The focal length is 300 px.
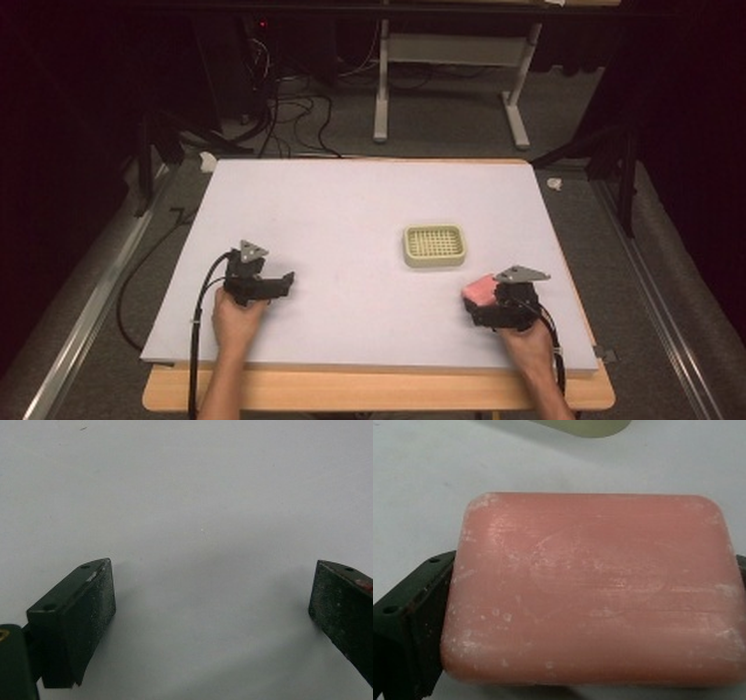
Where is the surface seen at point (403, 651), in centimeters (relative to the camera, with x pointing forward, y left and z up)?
(6.3, 3.3, -1.9)

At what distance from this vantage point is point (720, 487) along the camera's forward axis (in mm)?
125

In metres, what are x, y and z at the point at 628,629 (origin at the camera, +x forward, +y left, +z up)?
(0.065, -0.015, -0.015)

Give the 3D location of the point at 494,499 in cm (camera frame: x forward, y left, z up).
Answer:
(8.3, 1.8, 1.7)

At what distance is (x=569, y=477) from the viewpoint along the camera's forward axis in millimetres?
128

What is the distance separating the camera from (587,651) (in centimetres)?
6.3

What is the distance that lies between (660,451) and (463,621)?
11.3cm

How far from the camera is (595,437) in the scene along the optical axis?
13.7 cm

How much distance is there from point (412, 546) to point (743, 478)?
0.138 metres

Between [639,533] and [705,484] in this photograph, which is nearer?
[639,533]

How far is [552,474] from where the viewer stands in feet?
0.421

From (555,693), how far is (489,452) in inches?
4.05

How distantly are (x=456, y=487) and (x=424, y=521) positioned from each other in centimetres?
2.0

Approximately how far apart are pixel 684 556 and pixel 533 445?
9.1 centimetres

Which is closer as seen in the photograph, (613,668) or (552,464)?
(613,668)

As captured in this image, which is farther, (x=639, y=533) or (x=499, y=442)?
(x=499, y=442)

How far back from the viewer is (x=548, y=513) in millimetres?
80

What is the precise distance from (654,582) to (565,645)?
0.99 inches

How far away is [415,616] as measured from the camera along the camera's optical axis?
6.5 cm

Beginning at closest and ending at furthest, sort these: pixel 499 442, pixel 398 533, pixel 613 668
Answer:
pixel 613 668
pixel 398 533
pixel 499 442

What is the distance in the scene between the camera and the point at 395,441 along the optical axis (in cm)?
13.8

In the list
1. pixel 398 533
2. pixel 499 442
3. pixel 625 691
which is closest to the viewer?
pixel 625 691

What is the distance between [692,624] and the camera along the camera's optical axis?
2.58 inches
